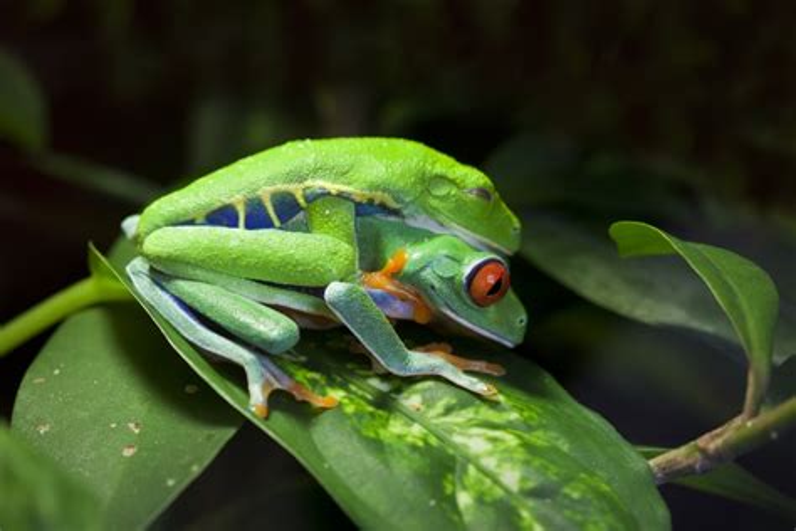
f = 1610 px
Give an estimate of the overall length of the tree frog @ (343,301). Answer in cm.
5 cm.
